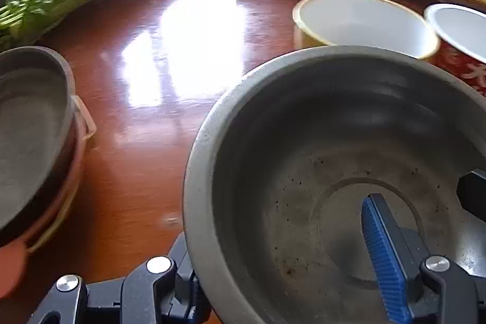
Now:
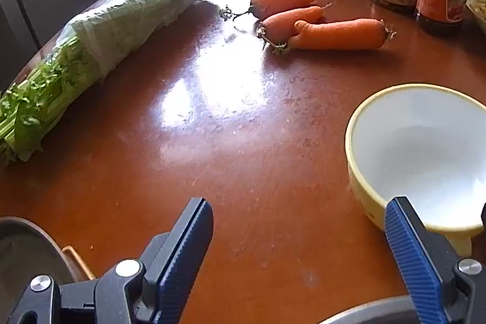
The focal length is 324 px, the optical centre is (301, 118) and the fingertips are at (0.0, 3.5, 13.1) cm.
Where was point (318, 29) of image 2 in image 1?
out of view
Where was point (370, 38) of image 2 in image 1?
out of view
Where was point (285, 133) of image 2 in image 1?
[249, 31]
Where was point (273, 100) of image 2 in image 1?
[241, 14]
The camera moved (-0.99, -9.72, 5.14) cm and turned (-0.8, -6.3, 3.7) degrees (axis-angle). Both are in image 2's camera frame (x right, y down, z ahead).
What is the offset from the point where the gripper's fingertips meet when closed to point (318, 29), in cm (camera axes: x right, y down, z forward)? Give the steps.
Same point in image 1: out of view, so can't triangulate
Depth by eye ≈ 31.8 cm
Right of the camera ≈ 1.7 cm
Down from the camera ≈ -9.0 cm
Offset = (right, down, depth) - fingertips = (1.7, -9.0, 31.8) - (0.0, 3.5, 13.1) = (1.7, -12.5, 18.7) cm
Between the fingers? no
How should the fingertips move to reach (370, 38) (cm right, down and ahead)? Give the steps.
Same point in image 1: out of view, so can't triangulate
Depth by eye ≈ 31.1 cm
Right of the camera ≈ 6.9 cm
Down from the camera ≈ -8.0 cm
Offset = (right, down, depth) - fingertips = (6.9, -8.0, 31.1) - (0.0, 3.5, 13.1) = (6.9, -11.5, 18.0) cm
Between the fingers? no
